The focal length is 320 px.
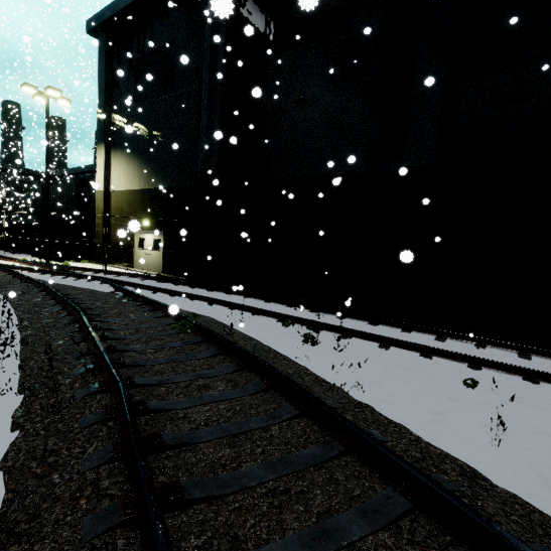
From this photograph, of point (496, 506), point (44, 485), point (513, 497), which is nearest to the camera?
point (44, 485)

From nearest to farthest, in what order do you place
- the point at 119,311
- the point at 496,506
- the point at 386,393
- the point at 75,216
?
1. the point at 496,506
2. the point at 386,393
3. the point at 119,311
4. the point at 75,216

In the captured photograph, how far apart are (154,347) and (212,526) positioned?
13.4 feet

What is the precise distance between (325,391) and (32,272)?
14369 mm

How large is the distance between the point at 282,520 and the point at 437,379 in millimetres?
4577

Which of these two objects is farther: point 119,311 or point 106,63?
point 106,63

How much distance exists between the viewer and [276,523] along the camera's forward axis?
238cm

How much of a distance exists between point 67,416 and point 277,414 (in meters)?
2.41

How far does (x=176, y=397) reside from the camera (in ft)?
13.6

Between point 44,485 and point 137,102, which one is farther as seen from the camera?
point 137,102

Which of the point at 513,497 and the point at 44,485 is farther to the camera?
the point at 513,497

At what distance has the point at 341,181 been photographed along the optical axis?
1254 centimetres

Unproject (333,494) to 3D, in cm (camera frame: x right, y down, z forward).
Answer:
(50, 188, 275)

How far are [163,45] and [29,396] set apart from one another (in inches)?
806

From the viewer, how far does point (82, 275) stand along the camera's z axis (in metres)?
12.8

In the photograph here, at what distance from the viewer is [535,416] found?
4867 mm

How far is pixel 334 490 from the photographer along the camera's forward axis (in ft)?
9.17

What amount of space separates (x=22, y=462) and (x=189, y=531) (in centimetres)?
180

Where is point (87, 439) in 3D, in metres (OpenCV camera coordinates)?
(-1.89, 1.65, 3.08)

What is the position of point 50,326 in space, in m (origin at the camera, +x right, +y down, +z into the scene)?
(-4.85, 1.12, 6.66)

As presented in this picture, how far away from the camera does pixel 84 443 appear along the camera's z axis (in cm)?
302

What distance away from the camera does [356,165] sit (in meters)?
12.2

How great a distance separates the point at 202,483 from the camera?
2630 mm
